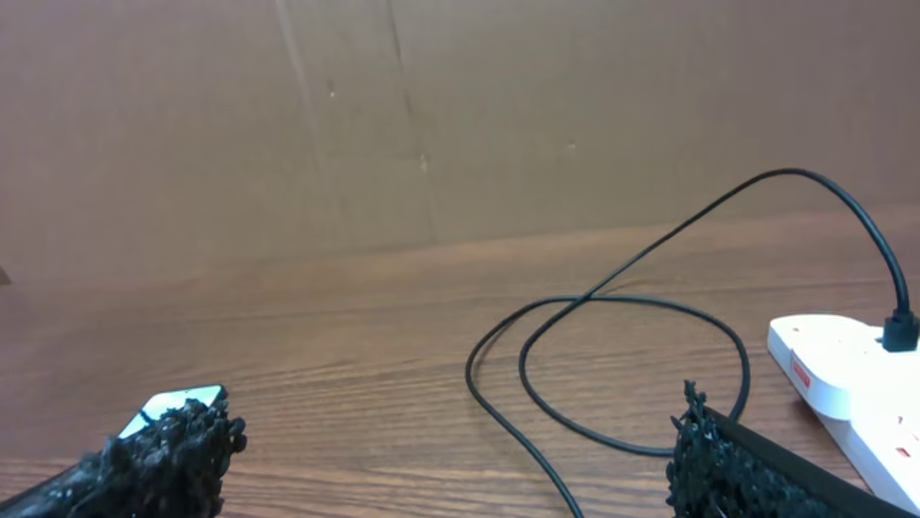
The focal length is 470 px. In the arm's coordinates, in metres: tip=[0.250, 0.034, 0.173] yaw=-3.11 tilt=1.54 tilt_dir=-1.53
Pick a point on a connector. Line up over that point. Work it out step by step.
Connector: pixel (902, 325)
Where the gripper would land: below the picture
Error right in the picture: about 0.224 m
Error up in the picture: about 0.141 m
Picture right, in the arm's axes = (cos(yaw), sin(yaw)) = (cos(-3.11), sin(-3.11)) = (-1.000, -0.032)
Picture up, in the arm's axes = (-sin(yaw), cos(yaw)) = (0.032, -1.000)
Move = error right * picture right + error up * picture up = 0.224 * (-1.000, -0.032) + 0.141 * (0.032, -1.000) = (-0.219, -0.148) m
New position = tip + move = (0.250, 0.034) + (-0.219, -0.148) = (0.031, -0.114) m
Distance to move = sqrt((-0.219)^2 + (-0.148)^2) = 0.264 m
Already lined up (within 0.02 m)? 0.264 >= 0.02, so no
